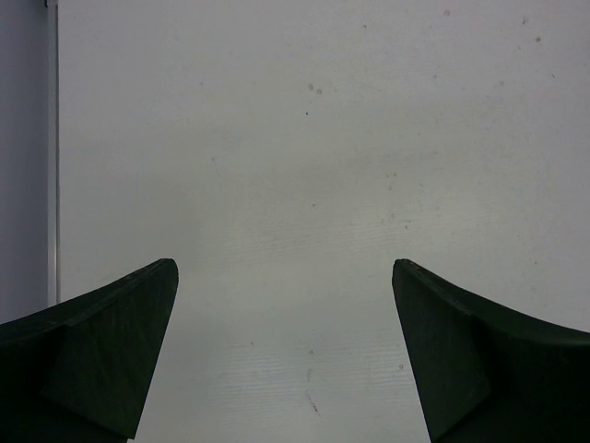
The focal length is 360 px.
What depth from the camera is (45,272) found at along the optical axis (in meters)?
0.396

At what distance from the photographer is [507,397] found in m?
0.069

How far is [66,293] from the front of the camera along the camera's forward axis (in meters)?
0.384

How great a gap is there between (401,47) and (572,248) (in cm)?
28.7

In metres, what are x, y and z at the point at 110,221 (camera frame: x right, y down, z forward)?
(-0.206, -0.005, 0.394)

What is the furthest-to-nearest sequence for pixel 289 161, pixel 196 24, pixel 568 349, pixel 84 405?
pixel 196 24 → pixel 289 161 → pixel 84 405 → pixel 568 349

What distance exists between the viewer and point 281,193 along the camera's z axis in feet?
1.287

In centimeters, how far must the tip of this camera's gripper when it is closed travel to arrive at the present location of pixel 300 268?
23.3

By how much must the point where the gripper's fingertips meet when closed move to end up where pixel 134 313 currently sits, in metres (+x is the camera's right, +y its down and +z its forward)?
(-0.045, 0.011, -0.038)

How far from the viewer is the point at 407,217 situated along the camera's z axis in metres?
0.384

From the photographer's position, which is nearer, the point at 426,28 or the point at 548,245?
the point at 548,245

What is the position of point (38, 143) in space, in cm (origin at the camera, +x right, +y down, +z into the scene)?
(-30.9, -9.8, 42.4)

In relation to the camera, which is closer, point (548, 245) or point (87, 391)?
point (87, 391)

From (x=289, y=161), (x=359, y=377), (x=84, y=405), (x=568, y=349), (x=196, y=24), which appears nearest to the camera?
(x=568, y=349)

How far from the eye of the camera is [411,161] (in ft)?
1.289

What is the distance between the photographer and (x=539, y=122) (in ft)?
1.294

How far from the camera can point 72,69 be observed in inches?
16.59

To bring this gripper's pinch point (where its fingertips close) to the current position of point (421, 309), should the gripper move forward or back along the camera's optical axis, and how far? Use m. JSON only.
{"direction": "back", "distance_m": 0.035}

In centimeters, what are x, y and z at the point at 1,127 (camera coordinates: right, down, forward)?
(-32.4, -10.8, 39.0)

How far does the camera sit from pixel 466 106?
0.400 meters

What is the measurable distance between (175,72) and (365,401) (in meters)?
0.416

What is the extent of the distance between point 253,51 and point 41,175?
0.944ft

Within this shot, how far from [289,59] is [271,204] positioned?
6.75 inches

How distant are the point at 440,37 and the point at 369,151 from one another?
0.533 ft

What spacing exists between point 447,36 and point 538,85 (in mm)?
116

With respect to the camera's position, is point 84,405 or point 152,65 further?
point 152,65

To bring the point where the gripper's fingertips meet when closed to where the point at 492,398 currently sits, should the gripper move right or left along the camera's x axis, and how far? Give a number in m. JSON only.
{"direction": "right", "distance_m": 0.046}
